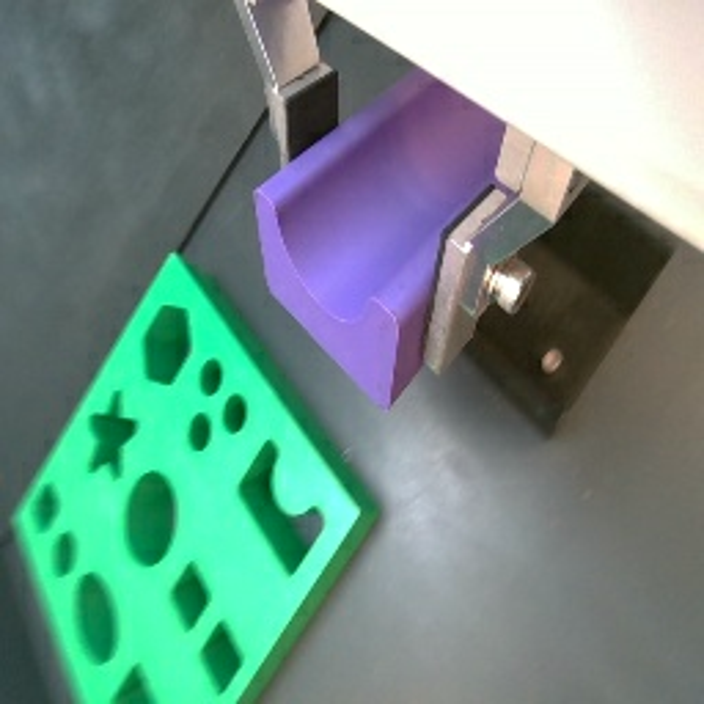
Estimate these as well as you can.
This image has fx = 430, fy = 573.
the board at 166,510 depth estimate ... 37.1 centimetres
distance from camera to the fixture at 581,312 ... 28.0 centimetres
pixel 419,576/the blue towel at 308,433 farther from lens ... Blue towel not visible
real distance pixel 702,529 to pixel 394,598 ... 18.6 centimetres
